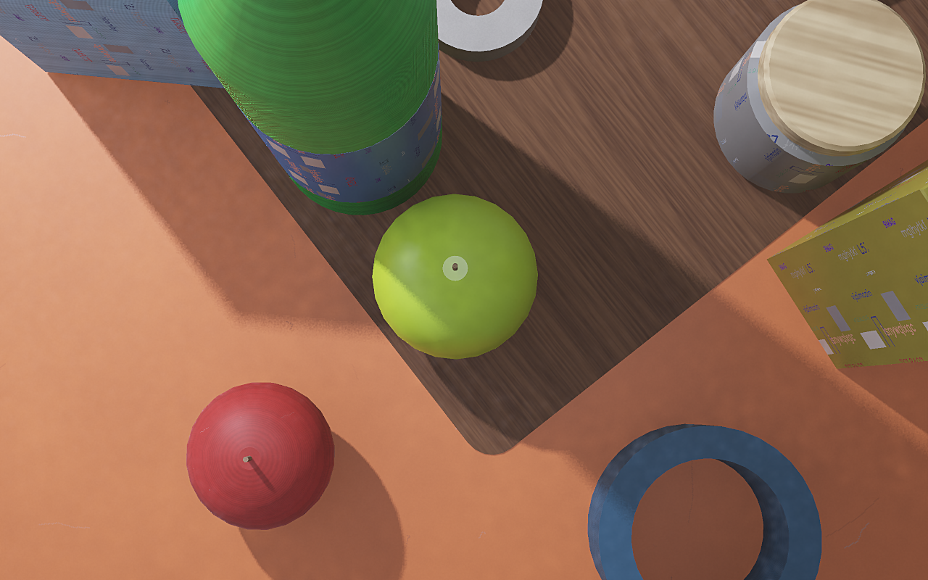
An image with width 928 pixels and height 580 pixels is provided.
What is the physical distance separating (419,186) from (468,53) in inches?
2.95

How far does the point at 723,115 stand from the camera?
1.993 ft

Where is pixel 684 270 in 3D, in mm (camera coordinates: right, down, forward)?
(117, -11, 627)

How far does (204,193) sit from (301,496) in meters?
0.18

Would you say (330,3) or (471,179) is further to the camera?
(471,179)

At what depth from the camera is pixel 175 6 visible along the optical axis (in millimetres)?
509

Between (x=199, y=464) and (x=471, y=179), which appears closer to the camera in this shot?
(x=199, y=464)

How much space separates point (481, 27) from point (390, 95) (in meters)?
0.21

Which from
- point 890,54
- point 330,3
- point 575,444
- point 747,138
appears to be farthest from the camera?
point 575,444

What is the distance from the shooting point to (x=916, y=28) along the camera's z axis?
2.102 ft

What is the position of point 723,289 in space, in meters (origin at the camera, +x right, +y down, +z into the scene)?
(0.137, 0.000, 0.627)

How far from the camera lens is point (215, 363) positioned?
62.1cm

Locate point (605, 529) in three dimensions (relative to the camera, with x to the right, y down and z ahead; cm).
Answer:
(6.8, 11.5, 56.7)

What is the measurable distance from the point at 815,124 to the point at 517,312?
0.16 m

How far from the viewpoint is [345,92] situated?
39.5cm

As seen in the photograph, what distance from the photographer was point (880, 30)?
1.771 ft

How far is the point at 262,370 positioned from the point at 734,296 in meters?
0.25

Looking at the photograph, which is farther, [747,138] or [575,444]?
[575,444]

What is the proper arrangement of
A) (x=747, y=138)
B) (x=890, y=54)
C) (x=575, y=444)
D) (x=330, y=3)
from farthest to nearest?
1. (x=575, y=444)
2. (x=747, y=138)
3. (x=890, y=54)
4. (x=330, y=3)

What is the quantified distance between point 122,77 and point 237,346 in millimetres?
156

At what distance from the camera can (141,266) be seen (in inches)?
24.64

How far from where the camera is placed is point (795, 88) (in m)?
0.54

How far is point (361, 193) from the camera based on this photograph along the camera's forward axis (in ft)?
1.86
